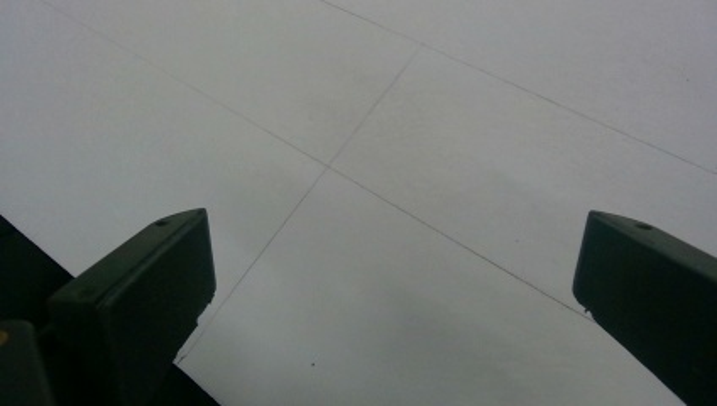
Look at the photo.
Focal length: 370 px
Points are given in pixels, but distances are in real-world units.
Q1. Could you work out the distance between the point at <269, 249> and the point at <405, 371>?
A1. 0.080 metres.

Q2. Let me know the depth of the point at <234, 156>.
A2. 0.192 metres.

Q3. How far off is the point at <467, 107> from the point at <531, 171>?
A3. 0.047 metres.

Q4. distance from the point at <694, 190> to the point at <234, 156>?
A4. 0.222 metres.

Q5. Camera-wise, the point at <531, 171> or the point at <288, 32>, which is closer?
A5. The point at <531, 171>.

